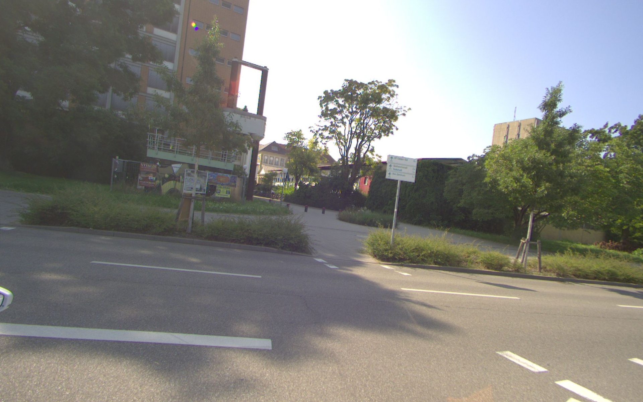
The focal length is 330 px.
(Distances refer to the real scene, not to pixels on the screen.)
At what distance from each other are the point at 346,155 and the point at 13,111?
32.8 meters

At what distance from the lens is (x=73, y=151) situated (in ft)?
79.8

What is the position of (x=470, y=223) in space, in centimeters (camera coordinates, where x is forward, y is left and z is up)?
(3119, -1389, -119)

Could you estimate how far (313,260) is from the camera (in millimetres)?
9212

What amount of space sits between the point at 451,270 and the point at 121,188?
16.9 metres

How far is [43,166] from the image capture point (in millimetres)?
25450

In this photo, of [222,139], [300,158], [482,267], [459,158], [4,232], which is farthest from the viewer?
[459,158]

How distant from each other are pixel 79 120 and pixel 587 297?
76.9ft

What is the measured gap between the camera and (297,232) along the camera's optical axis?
10.3 m

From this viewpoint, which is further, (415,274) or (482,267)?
(482,267)

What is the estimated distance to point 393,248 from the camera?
10.8 m

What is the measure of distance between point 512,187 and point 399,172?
15.8 ft

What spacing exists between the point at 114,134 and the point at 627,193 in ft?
96.3

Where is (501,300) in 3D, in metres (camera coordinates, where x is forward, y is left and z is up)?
(7.14, -3.86, -1.89)

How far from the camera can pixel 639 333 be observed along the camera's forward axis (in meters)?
5.97

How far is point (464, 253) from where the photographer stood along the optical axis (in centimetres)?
1128

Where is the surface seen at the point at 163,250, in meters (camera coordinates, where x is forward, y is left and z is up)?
(7.78, 3.76, -0.91)

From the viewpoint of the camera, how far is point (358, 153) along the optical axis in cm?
4448

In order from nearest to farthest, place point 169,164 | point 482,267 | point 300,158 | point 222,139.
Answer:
1. point 222,139
2. point 482,267
3. point 169,164
4. point 300,158

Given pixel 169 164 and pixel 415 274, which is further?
pixel 169 164

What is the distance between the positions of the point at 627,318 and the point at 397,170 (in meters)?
6.60

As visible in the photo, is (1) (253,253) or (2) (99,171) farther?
(2) (99,171)

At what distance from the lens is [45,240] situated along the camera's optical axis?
7.17 meters
